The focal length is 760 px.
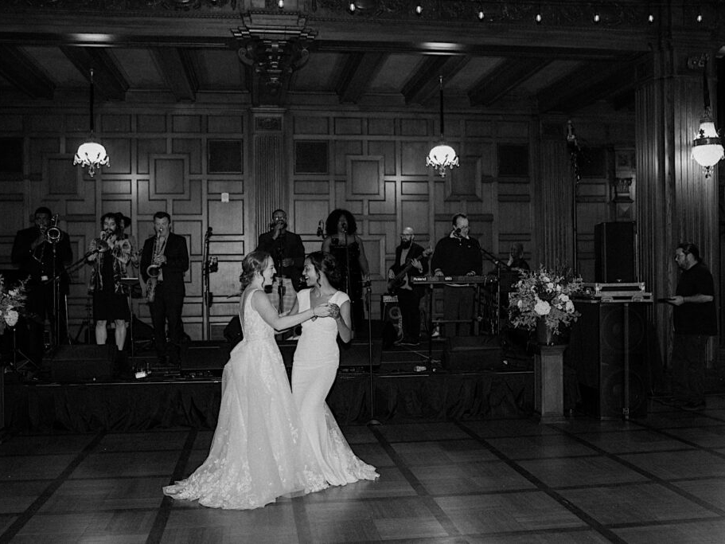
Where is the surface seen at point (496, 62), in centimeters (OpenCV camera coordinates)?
(180, -281, 1013)

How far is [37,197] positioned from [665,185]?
8715 mm

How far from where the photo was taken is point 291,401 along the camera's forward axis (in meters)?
4.76

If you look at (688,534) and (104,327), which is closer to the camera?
(688,534)

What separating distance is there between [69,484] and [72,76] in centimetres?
726

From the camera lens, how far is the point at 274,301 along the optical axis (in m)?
11.2

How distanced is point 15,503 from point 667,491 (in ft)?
13.0

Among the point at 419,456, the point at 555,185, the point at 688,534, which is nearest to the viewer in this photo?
the point at 688,534

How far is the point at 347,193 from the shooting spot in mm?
11856

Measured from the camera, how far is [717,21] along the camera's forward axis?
8.50m

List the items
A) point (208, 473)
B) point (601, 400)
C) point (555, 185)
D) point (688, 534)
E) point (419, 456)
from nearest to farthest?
point (688, 534), point (208, 473), point (419, 456), point (601, 400), point (555, 185)

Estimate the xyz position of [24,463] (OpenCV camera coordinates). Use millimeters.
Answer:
(-2494, 1409, 5610)

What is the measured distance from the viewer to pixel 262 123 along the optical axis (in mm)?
11531

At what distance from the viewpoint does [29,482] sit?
5.06 metres

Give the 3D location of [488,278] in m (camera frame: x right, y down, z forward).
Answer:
(1.25, 0.06, 7.48)

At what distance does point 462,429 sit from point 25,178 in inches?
313

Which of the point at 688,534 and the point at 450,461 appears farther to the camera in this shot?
the point at 450,461

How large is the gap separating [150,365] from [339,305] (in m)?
3.61

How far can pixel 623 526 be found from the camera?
13.1ft

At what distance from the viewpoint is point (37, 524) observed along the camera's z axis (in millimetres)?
4159

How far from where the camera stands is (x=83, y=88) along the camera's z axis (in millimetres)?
11185

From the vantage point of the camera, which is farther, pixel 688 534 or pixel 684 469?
pixel 684 469

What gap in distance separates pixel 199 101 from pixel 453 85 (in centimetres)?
385
